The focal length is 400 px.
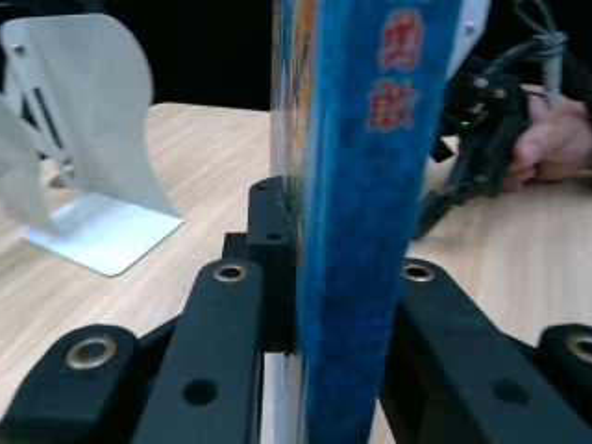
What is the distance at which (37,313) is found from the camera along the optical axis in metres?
0.279

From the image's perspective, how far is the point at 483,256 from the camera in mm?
306

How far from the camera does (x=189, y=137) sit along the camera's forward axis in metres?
0.527

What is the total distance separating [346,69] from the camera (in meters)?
0.042

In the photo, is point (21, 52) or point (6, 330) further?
point (21, 52)

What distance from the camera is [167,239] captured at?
342 millimetres

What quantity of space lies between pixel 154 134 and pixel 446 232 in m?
0.404

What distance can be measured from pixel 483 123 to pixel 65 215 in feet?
1.240

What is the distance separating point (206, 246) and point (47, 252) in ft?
0.471

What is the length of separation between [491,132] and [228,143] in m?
0.309

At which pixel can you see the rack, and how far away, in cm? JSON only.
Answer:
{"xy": [67, 139], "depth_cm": 38.1}

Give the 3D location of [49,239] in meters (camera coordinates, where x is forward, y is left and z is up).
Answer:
(0.350, 0.224, -0.016)

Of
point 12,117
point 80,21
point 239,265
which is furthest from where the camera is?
point 80,21

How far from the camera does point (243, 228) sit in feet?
1.149

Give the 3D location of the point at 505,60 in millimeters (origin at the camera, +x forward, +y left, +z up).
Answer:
(278, -141, 109)

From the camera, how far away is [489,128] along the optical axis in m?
0.298

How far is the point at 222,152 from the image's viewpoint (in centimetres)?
48.1

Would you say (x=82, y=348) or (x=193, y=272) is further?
(x=193, y=272)
